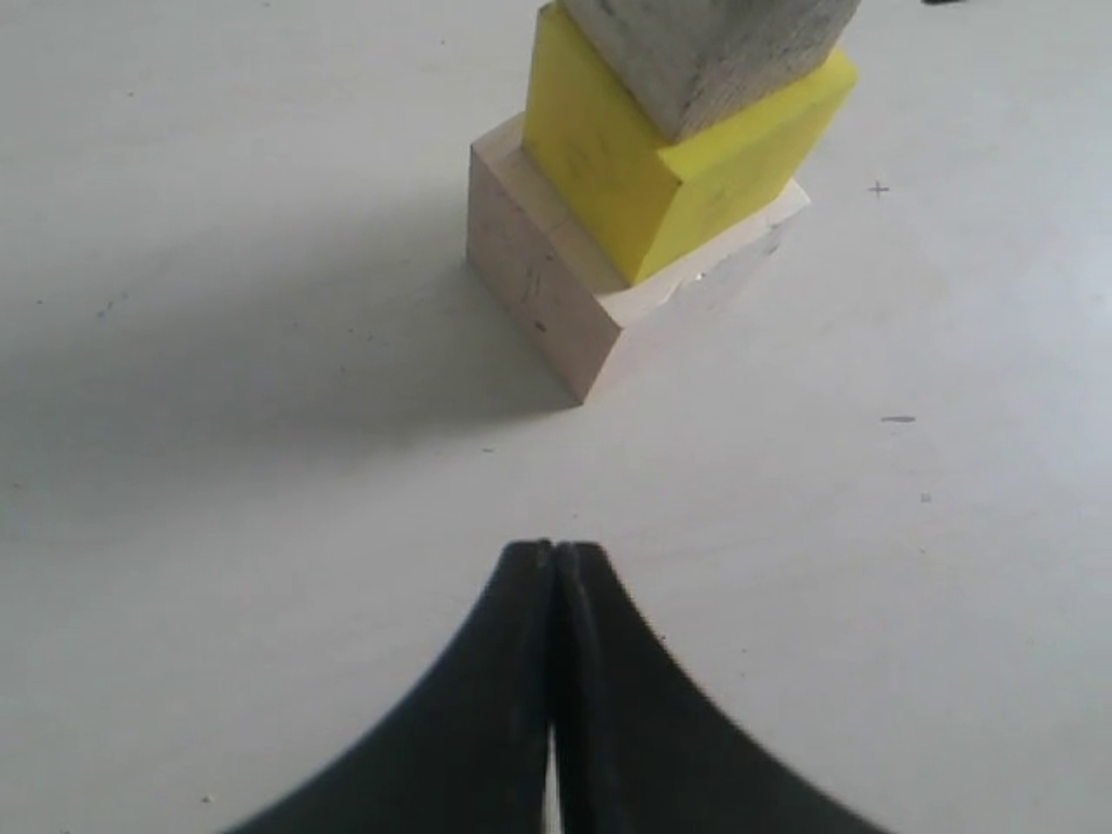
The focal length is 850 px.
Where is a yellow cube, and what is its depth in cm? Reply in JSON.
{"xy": [650, 198], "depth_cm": 21.8}
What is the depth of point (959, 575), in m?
0.322
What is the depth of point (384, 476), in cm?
30.9
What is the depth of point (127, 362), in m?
0.312
